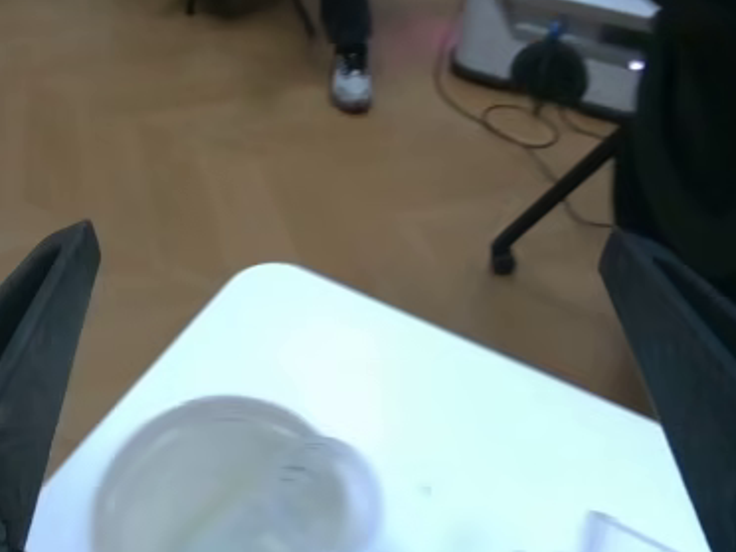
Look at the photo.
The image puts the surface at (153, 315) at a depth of 122.0 centimeters.
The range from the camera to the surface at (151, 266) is 130.6 centimeters.
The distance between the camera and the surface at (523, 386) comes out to 31.8 centimeters.
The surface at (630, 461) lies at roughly 29.6 centimeters from the camera.
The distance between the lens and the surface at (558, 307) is 131.9 centimeters.
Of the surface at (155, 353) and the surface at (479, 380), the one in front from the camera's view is the surface at (479, 380).
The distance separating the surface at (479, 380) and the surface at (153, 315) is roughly 102.0 centimeters.
